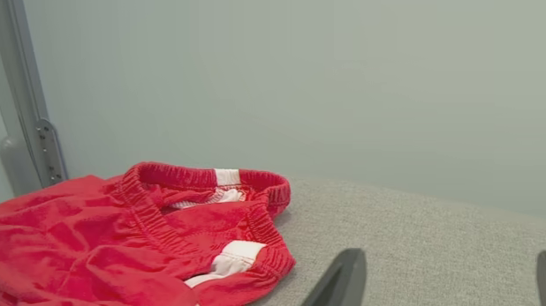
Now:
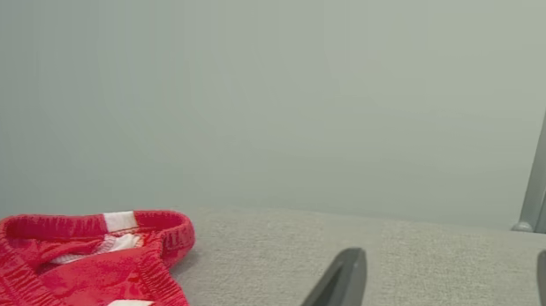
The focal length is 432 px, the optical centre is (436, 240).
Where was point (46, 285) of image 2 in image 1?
[169, 224]
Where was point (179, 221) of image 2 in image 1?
[278, 182]
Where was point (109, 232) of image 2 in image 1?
[218, 185]
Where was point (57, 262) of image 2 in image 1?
[176, 206]
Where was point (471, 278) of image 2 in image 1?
[533, 257]
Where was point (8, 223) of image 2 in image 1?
[140, 168]
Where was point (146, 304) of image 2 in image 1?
[261, 246]
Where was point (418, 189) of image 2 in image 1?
[473, 177]
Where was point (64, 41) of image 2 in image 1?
[162, 14]
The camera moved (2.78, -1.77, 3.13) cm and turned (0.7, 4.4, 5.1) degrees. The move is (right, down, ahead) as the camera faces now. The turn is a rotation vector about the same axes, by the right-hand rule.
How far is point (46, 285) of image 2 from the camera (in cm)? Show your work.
Same point in image 1: (169, 224)
Lens distortion: too large to triangulate
Depth by eye ≈ 26.1 cm
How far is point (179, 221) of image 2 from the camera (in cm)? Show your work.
Same point in image 1: (278, 182)
Lens distortion: small
Corrected for the turn = (278, 182) rotated by (-0.7, -4.4, -5.1) degrees = (235, 202)
Shift in x = 235 - 179 = 56 px
Pixels from centre = 235 - 436 = -201 px
Depth = (focal length × move right - pixels from centre × move ahead) / shift = (432 × 2.78 - (-201) × 3.13) / 56 = (1200.96 - (-629.13)) / 56 = 1830.09 / 56 = 32.7 cm
